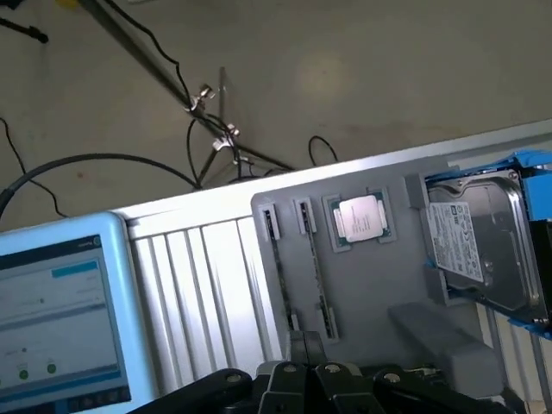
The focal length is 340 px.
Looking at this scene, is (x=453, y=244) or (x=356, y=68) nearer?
(x=453, y=244)

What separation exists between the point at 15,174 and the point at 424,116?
1.50 meters

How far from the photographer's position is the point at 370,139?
1.20 meters

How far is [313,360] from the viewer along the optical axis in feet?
0.39

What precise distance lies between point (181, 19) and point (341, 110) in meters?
0.67

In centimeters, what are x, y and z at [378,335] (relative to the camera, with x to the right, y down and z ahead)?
(10.6, 12.9, 34.9)

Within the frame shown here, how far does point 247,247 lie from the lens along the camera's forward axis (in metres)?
0.36

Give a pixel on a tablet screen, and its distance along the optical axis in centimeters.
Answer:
[56, 320], 33.3 centimeters

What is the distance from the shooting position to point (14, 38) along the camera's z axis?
125.1 centimetres

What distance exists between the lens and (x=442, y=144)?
1.168 feet

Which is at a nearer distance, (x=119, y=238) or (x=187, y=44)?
(x=119, y=238)

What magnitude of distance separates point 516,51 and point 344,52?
60.9cm

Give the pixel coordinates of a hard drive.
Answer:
[479,234]

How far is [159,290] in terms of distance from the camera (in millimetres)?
364

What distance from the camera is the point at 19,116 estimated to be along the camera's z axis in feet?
4.08

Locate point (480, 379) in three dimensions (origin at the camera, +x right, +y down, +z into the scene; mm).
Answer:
(129, 106, 211)

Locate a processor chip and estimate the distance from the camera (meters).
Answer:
[358,218], 0.336 meters

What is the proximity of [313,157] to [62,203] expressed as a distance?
36.29 inches

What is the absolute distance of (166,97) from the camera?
1.23m

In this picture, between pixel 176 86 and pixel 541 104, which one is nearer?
pixel 176 86
